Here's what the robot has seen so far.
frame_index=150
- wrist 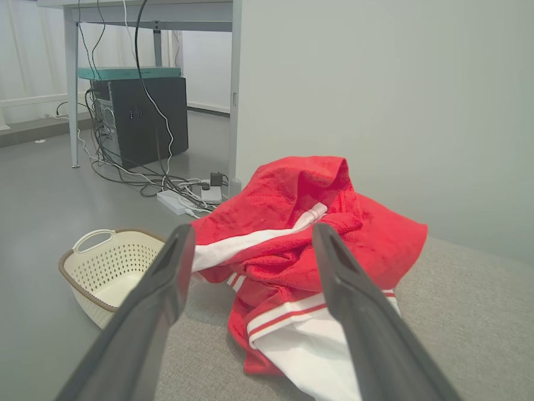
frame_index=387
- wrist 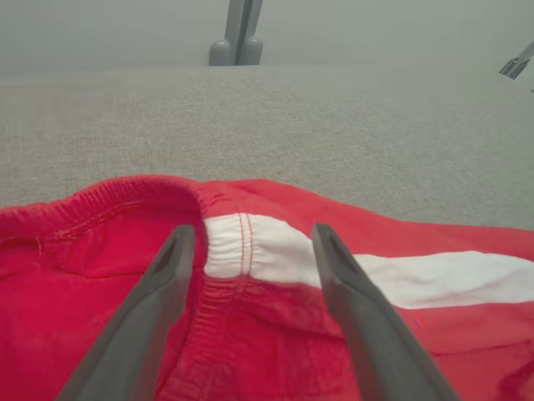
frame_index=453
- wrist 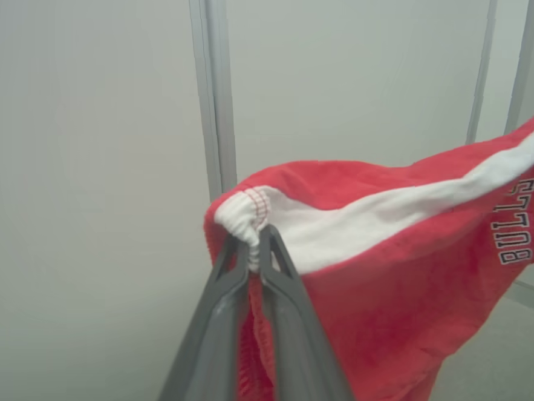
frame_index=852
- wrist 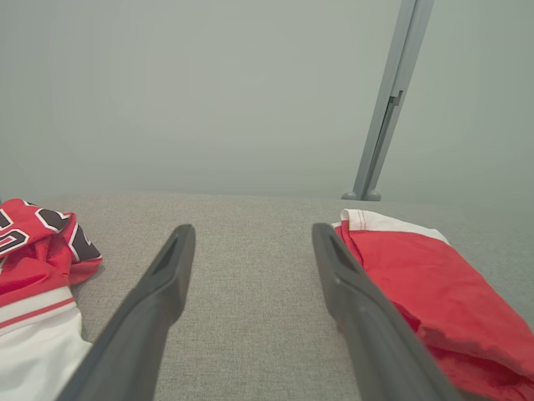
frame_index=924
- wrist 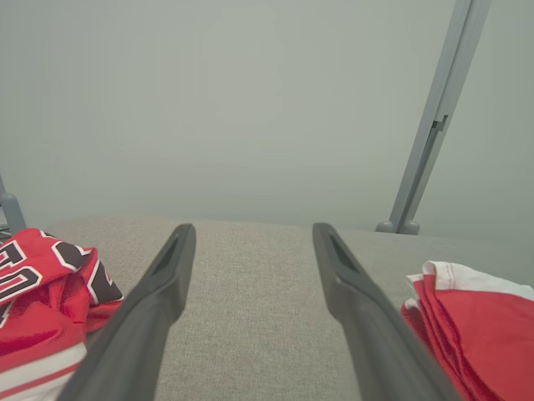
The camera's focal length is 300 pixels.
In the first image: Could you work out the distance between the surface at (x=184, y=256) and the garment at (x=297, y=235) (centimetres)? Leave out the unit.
17.4
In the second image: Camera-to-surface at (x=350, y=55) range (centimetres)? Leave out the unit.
72.2
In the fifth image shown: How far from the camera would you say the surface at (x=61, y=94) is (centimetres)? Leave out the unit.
61.2
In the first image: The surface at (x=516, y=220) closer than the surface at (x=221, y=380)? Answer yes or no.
No.
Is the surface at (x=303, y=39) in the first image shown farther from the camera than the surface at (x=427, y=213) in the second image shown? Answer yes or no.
Yes.
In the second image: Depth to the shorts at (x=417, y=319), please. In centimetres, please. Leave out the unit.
14.5
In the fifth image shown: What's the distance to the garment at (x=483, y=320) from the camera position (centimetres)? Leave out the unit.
21.4
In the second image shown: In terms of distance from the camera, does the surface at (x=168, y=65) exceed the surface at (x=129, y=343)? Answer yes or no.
Yes.
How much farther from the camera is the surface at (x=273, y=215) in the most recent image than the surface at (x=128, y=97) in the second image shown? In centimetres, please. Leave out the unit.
50.8
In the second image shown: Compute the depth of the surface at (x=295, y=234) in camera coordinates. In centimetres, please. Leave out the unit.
12.4
